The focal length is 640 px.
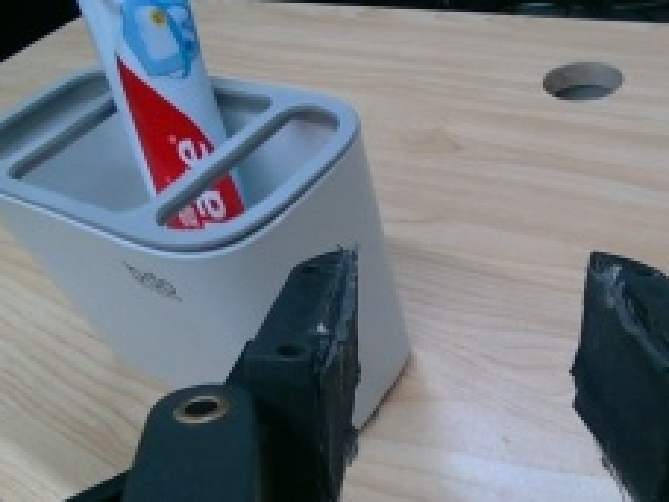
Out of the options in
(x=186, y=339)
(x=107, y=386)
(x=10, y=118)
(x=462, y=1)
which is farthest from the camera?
(x=462, y=1)

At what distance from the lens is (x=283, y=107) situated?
215mm

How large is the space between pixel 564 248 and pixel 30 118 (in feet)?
0.759

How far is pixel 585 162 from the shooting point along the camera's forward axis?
1.090ft

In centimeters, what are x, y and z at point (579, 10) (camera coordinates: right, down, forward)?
(71.0, -69.6, 179.3)

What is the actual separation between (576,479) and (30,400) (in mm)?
244

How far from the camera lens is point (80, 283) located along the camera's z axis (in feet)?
0.796

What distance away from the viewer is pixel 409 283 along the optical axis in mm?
300

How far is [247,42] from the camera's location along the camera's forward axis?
56.2 centimetres

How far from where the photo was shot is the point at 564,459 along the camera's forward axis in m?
0.215

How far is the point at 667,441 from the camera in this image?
70 millimetres

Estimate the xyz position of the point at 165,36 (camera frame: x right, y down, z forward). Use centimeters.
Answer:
(-5.3, -6.9, 21.7)

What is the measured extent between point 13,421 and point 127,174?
13.0 cm

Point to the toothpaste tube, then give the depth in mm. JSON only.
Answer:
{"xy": [156, 63], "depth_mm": 218}

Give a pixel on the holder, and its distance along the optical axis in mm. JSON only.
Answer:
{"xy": [239, 245], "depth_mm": 169}

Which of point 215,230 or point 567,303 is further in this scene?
point 567,303

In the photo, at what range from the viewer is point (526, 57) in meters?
0.430

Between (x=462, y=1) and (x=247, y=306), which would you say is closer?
(x=247, y=306)

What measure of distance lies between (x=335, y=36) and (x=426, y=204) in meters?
0.243
